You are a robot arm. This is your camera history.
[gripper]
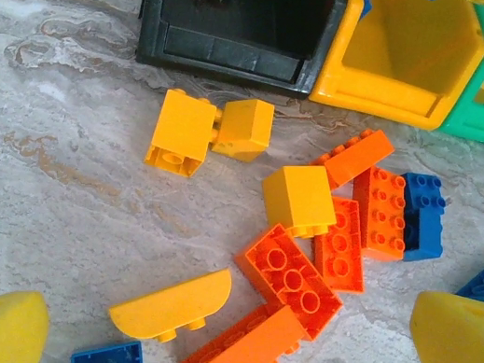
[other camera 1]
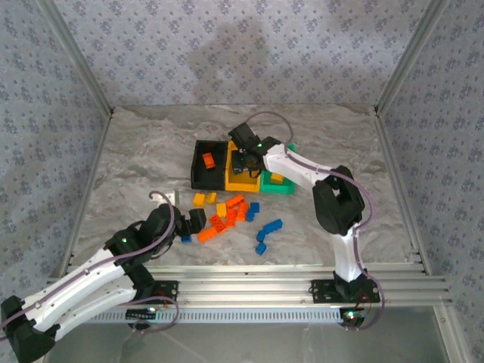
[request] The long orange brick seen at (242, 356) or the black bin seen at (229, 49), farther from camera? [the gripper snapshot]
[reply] I think the black bin.
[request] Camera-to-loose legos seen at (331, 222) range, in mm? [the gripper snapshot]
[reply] Roughly 227 millimeters from the viewpoint.
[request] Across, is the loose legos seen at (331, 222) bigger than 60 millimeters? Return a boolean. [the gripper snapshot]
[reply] false
